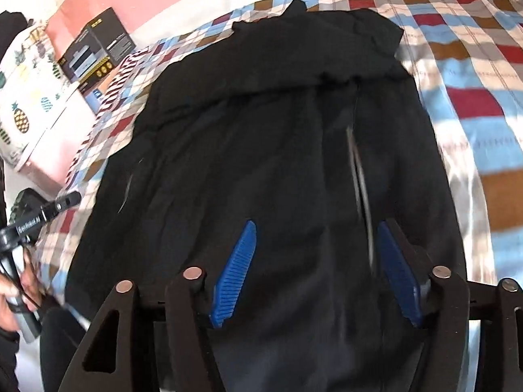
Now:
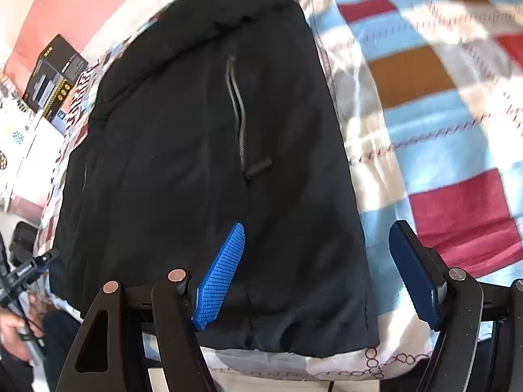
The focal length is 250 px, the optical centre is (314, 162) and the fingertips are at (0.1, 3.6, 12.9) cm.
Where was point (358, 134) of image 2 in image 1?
[470, 253]
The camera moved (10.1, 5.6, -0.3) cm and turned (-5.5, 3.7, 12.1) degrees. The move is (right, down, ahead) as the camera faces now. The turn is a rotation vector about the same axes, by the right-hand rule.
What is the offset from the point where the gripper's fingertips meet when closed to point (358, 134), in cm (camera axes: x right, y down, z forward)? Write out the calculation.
Same point in image 1: (470, 253)
Lens distortion: too large to triangulate
Estimated depth ≈ 19.3 cm
Right of the camera = (x - centre x) · depth / focal length = (358 - 314) · 19.3 / 250 = 3.4 cm
Down from the camera = (y - centre y) · depth / focal length = (134 - 162) · 19.3 / 250 = -2.2 cm
Offset = (right, down, depth) - fingertips = (3.4, -2.2, 19.3) - (0.1, 3.6, 12.9) = (3.3, -5.8, 6.4) cm
Would the fingertips close on that exact spot? no
